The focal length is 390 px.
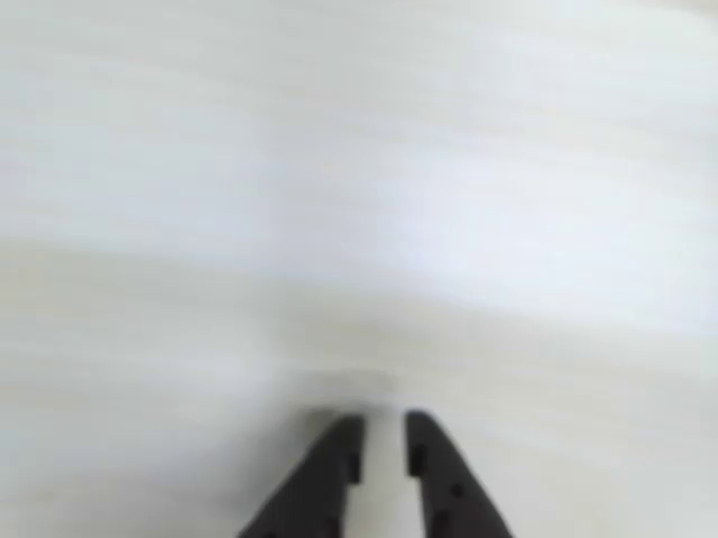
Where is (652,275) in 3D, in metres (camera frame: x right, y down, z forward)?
(0.102, -0.006, 0.122)

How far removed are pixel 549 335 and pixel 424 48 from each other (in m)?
0.096

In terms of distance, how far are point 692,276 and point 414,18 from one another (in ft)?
0.390

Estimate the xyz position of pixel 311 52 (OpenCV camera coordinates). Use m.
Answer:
(-0.005, -0.073, 0.117)

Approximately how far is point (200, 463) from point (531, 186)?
0.131 m

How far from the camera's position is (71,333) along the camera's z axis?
0.377 feet

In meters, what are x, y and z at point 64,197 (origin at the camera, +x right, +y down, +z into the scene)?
(-0.077, -0.028, 0.115)

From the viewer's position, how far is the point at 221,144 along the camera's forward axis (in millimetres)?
116

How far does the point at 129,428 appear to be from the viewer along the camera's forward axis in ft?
0.379

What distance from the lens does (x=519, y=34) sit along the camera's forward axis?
0.120 metres

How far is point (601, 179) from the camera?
0.397 feet

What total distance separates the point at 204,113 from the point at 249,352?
2.85 inches

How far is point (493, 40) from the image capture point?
0.120 m

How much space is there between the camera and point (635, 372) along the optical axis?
122 millimetres

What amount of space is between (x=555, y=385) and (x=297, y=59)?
0.415 ft

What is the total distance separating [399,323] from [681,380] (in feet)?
0.303

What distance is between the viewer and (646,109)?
122 millimetres

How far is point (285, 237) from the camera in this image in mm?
117
